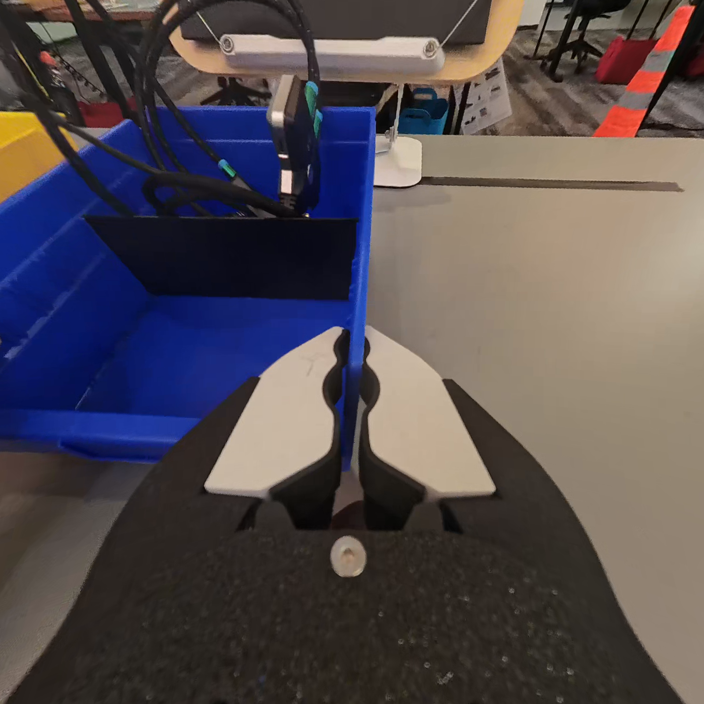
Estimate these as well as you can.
Prompt: Can you tell how far point (x=289, y=154) is from the camera?
(A) 7.8 in (B) 4.1 in
Response: A

Prompt: If I'm looking through this camera, how far away is point (x=16, y=637)?
(A) 1.3 in (B) 5.4 in (C) 11.2 in (D) 2.6 in
Response: B

Prompt: Does point (x=484, y=491) appear closer to the camera than point (x=230, y=312) in this picture?
(A) No (B) Yes
Response: B

Prompt: From the viewpoint of this shot, is point (x=536, y=440) under 10 in away?
(A) Yes (B) No
Response: A

Prompt: Point (x=491, y=699) is how far from the camera?
(A) 1.4 in (B) 0.7 in
Response: A

Prompt: Let me know the depth of point (x=346, y=151).
(A) 30.0 in (B) 50.1 in (C) 18.0 in (D) 10.8 in
Response: D

Prompt: Can you measure point (x=491, y=699) to point (x=346, y=151)?
(A) 2.9 in (B) 13.0 in (C) 27.7 in (D) 6.1 in
Response: B

Prompt: how far point (x=484, y=491) from point (x=16, y=637)
(A) 2.4 in (B) 8.8 in (C) 16.9 in (D) 4.6 in
Response: B

